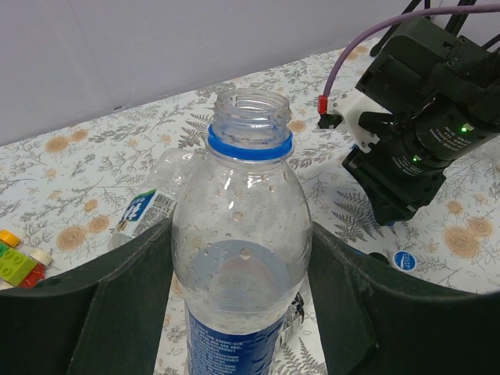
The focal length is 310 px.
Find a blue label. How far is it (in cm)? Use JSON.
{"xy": [217, 353], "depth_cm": 14.5}
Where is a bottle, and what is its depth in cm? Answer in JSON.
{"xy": [242, 226], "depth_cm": 11.4}
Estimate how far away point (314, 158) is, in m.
0.497
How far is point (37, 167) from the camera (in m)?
0.508
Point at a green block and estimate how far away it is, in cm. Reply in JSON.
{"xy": [16, 265], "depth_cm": 35.9}
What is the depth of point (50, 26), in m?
0.449
